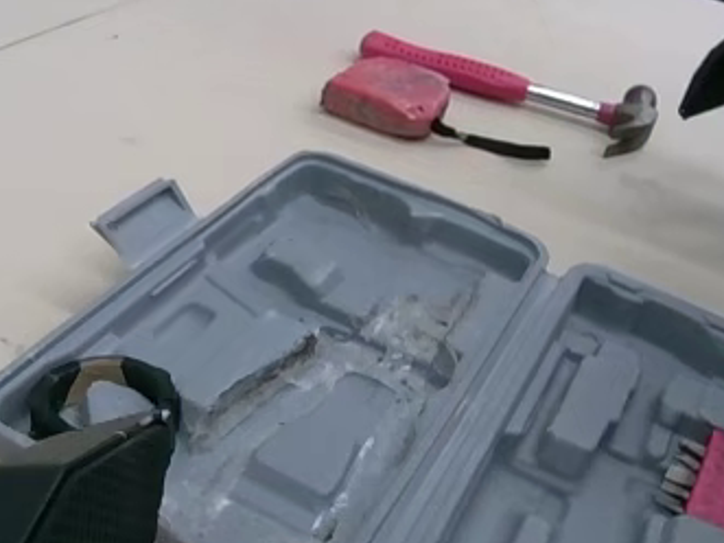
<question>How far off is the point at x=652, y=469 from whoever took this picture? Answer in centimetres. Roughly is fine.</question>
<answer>About 28 centimetres.</answer>
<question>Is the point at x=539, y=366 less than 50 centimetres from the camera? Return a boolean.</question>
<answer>True</answer>
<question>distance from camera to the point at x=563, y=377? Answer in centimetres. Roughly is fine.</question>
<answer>About 30 centimetres.</answer>
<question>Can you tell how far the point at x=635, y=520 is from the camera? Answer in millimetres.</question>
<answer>About 262 millimetres.</answer>
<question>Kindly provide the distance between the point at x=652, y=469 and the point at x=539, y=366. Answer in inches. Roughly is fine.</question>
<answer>About 2 inches.</answer>
